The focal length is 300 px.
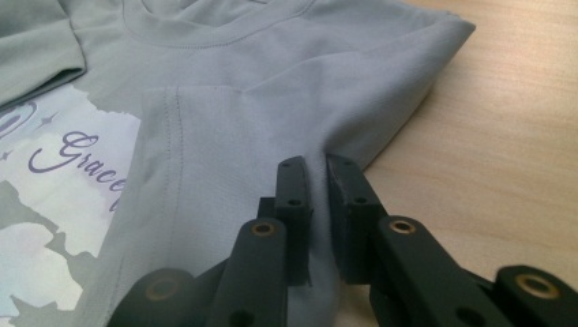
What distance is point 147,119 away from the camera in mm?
132

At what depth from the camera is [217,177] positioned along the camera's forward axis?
101 mm

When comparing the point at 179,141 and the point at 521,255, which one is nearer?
the point at 521,255

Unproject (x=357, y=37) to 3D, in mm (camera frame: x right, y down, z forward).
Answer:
(36, -65, 150)

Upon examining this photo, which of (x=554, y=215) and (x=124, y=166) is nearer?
(x=554, y=215)

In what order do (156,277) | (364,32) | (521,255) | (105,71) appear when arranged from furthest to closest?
(105,71)
(364,32)
(521,255)
(156,277)

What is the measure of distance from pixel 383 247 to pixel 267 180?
45 millimetres

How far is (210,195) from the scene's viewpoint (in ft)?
0.323

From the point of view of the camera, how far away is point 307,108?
0.370 feet

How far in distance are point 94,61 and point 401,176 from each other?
0.192 meters

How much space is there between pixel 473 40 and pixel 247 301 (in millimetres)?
163

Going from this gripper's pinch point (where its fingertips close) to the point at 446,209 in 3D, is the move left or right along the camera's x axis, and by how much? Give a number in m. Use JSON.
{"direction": "right", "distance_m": 0.047}

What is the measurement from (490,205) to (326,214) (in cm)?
6.1

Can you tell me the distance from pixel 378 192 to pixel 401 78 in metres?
0.042

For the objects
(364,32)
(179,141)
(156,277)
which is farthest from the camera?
(364,32)

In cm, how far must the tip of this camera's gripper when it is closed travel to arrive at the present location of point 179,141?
5.5

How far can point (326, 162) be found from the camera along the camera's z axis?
0.095 metres

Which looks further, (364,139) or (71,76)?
(71,76)

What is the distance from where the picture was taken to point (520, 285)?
0.054m

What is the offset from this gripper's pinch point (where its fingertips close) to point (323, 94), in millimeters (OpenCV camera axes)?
(5, -35, 0)

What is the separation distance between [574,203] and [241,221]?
11.1 cm

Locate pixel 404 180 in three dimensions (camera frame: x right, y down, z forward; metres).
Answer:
(0.044, 0.006, 0.113)

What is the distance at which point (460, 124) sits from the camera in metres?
0.122

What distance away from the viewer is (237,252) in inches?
2.48

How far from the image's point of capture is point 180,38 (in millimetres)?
176

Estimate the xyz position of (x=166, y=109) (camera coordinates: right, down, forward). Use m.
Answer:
(-0.054, -0.024, 0.132)

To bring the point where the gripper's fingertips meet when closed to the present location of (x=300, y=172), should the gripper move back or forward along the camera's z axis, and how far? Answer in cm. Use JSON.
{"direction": "back", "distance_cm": 2.2}
